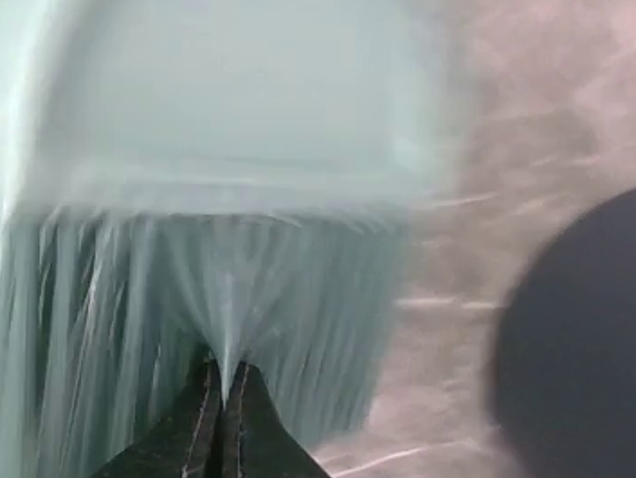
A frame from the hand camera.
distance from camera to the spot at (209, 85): 9.9 inches.
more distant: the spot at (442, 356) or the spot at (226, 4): The spot at (442, 356).
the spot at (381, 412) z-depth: 12.7 inches.
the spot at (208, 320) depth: 5.3 inches.
